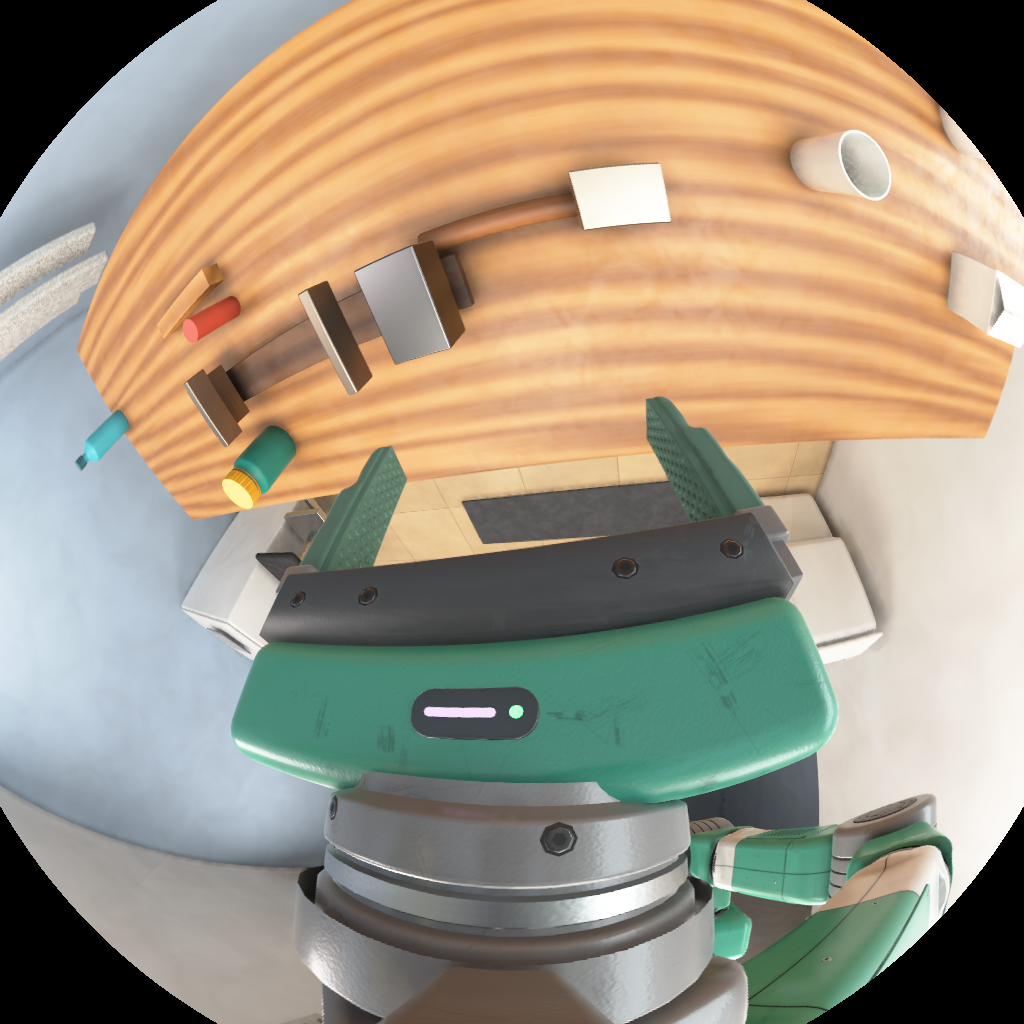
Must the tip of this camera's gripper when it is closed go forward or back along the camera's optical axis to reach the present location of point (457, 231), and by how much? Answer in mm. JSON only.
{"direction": "forward", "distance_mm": 109}

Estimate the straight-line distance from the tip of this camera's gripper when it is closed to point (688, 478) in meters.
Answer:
0.074

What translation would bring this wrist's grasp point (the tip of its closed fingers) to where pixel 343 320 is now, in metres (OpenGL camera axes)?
(-0.158, 0.145, -0.120)

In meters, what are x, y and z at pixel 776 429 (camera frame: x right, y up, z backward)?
(0.354, 0.110, -0.376)

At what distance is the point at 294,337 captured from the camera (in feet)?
1.157

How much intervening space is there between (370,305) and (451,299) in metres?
0.076

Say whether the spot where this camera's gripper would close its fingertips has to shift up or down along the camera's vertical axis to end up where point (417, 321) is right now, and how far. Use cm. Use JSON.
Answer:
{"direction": "up", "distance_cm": 13.2}

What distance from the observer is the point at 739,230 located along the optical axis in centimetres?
22.2

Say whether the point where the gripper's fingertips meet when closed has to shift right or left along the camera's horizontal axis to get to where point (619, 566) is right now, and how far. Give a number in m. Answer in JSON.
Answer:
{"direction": "right", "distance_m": 0.016}

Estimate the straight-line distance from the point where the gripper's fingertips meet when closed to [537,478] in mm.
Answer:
1520

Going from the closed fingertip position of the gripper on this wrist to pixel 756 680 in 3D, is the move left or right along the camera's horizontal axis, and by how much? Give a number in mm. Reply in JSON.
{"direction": "right", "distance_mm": 31}

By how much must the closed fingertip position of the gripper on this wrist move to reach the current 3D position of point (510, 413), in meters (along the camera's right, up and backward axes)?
(-0.004, 0.092, -0.285)

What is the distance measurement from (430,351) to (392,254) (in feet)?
0.313

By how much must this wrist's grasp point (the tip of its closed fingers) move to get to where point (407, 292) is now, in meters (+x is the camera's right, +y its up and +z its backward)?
(-0.090, 0.152, -0.099)

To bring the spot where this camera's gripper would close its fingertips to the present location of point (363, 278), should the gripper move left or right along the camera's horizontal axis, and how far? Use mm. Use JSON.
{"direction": "left", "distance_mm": 129}

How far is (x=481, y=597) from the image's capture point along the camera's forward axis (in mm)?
62

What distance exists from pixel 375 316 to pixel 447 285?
0.073 m

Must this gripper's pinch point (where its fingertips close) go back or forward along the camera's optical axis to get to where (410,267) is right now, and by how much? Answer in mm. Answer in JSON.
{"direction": "forward", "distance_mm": 83}

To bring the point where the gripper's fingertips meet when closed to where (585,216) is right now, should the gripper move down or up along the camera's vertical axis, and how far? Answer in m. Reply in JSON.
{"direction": "up", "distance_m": 0.204}

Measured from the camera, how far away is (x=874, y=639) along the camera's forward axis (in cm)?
78.6
